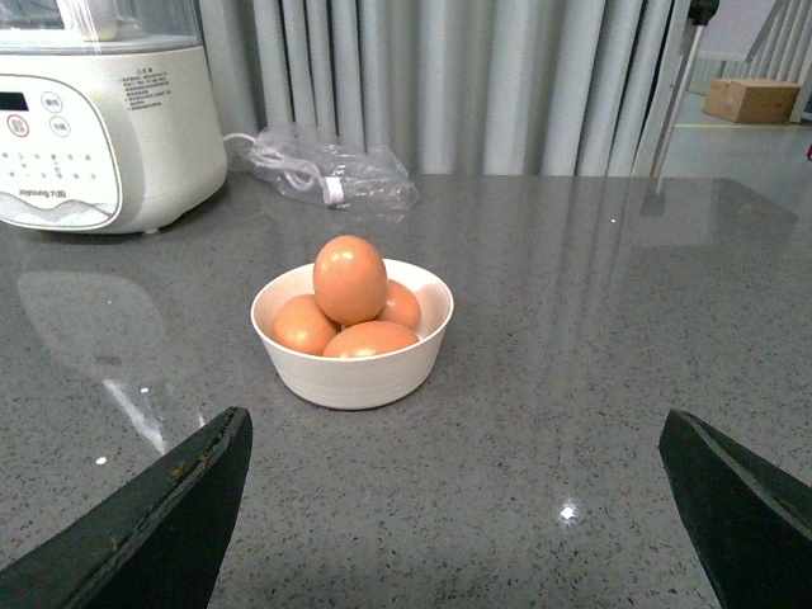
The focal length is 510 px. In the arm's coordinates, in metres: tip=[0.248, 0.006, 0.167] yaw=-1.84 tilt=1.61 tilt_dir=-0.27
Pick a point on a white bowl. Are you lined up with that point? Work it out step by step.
White bowl: at (357, 383)
Where the gripper would land if lowered straight down: below the image
Error right in the image ≈ -0.036 m
Error up in the image ≈ 0.135 m
Image right, in the arm's axes = (cos(yaw), sin(yaw)) = (cos(-1.84), sin(-1.84)) = (-0.266, -0.964)
Image up, in the arm's axes = (-sin(yaw), cos(yaw)) = (0.964, -0.266)
Move = error right × image right + error up × image up = -0.036 × (-0.266, -0.964) + 0.135 × (0.964, -0.266) = (0.140, -0.001) m
Target = tip + move = (0.248, 0.006) + (0.140, -0.001) = (0.388, 0.005) m
Length of the move = √(0.140² + (-0.001)²) = 0.140 m
Lined up (within 0.02 m)? 0.140 ≥ 0.02, so no
